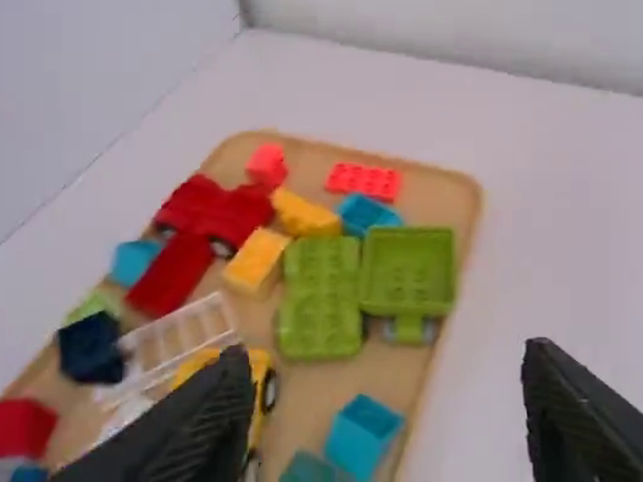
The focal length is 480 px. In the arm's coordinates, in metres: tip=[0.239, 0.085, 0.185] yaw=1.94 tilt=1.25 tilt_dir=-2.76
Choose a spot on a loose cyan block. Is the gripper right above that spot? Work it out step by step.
Loose cyan block: at (365, 433)
Spot straight below the gripper: below the picture
Gap right in the picture ≈ -0.024 m
Gap up in the picture ≈ 0.052 m
Picture right, in the arm's axes = (cos(yaw), sin(yaw)) = (cos(1.94), sin(1.94)) = (-0.361, 0.933)
Picture up, in the arm's axes = (-sin(yaw), cos(yaw)) = (-0.933, -0.361)
Move = gap right * picture right + gap up * picture up = -0.024 * (-0.361, 0.933) + 0.052 * (-0.933, -0.361) = (-0.040, -0.041) m
New position = tip + move = (0.239, 0.085) + (-0.040, -0.041) = (0.199, 0.044) m
Length of the move = sqrt((-0.040)^2 + (-0.041)^2) = 0.057 m
Lined up (within 0.02 m)? 0.057 >= 0.02, so no
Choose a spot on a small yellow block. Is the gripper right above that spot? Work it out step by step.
Small yellow block: at (256, 260)
Spot straight below the gripper: below the picture
Gap right in the picture ≈ -0.110 m
Gap up in the picture ≈ 0.179 m
Picture right, in the arm's axes = (cos(yaw), sin(yaw)) = (cos(1.94), sin(1.94)) = (-0.361, 0.933)
Picture up, in the arm's axes = (-sin(yaw), cos(yaw)) = (-0.933, -0.361)
Move = gap right * picture right + gap up * picture up = -0.110 * (-0.361, 0.933) + 0.179 * (-0.933, -0.361) = (-0.127, -0.167) m
New position = tip + move = (0.239, 0.085) + (-0.127, -0.167) = (0.112, -0.082) m
Length of the move = sqrt((-0.127)^2 + (-0.167)^2) = 0.210 m
Lined up (within 0.02 m)? 0.210 >= 0.02, so no
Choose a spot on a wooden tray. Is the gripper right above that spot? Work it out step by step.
Wooden tray: at (437, 190)
Spot straight below the gripper: below the picture
Gap right in the picture ≈ 0.034 m
Gap up in the picture ≈ 0.262 m
Picture right, in the arm's axes = (cos(yaw), sin(yaw)) = (cos(1.94), sin(1.94)) = (-0.361, 0.933)
Picture up, in the arm's axes = (-sin(yaw), cos(yaw)) = (-0.933, -0.361)
Move = gap right * picture right + gap up * picture up = 0.034 * (-0.361, 0.933) + 0.262 * (-0.933, -0.361) = (-0.257, -0.063) m
New position = tip + move = (0.239, 0.085) + (-0.257, -0.063) = (-0.018, 0.022) m
Length of the move = sqrt((-0.257)^2 + (-0.063)^2) = 0.265 m
Lined up (within 0.02 m)? 0.265 >= 0.02, so no
